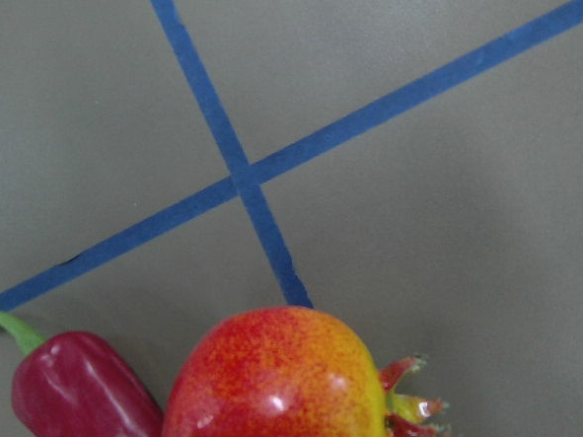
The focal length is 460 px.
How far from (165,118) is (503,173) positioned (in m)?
0.148

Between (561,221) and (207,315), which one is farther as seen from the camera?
(207,315)

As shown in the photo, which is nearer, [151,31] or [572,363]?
[572,363]

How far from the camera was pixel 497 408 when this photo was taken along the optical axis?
0.590 ft

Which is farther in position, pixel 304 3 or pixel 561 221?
pixel 304 3

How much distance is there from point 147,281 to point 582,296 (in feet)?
0.595

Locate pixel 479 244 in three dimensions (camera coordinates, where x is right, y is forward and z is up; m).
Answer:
(0.075, 0.182, -0.010)

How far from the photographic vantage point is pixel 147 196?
0.211 m

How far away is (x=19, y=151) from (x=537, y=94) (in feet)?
0.783

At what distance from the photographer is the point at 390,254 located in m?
0.189

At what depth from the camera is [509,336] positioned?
18.0 cm

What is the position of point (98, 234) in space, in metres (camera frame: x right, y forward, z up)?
(-0.092, 0.216, -0.008)

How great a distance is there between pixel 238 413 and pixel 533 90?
0.161m

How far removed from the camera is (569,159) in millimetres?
176

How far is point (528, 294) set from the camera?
17.8 cm

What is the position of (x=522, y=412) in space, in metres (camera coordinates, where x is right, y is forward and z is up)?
(0.089, 0.178, -0.075)

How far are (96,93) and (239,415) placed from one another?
0.166 metres

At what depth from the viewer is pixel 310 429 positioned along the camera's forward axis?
0.131 m

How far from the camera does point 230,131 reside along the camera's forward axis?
20.4cm

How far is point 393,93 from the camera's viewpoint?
0.624 feet

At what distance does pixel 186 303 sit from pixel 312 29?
134 millimetres
